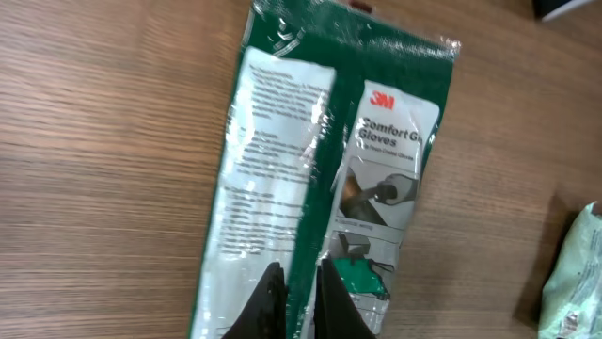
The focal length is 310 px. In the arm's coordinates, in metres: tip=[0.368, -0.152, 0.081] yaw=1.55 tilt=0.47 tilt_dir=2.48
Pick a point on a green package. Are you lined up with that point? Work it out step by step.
Green package: at (341, 81)
Going straight down, the gripper lands at: (258, 216)
Offset right in the picture: about 0.048 m
Offset up in the picture: about 0.078 m
Picture right, in the arm's axes = (cos(yaw), sin(yaw)) = (cos(1.55), sin(1.55)) = (0.021, 1.000)
Picture up, in the arm's axes = (-sin(yaw), cos(yaw)) = (-1.000, 0.021)
Move = offset right * picture right + offset up * picture up = 0.048 * (0.021, 1.000) + 0.078 * (-1.000, 0.021) = (-0.077, 0.050) m
Target = tip + move = (0.368, -0.152) + (-0.077, 0.050) = (0.291, -0.102) m
Length of the move = sqrt((-0.077)^2 + 0.050^2) = 0.092 m
Lined up (within 0.02 m)? 0.092 >= 0.02, so no
